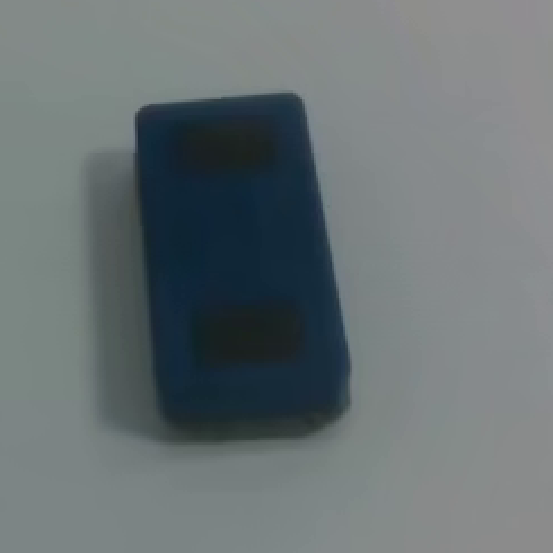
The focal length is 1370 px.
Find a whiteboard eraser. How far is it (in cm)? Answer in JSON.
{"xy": [238, 262], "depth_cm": 40.3}
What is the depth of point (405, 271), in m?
0.44
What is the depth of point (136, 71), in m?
0.49
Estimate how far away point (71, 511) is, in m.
0.41
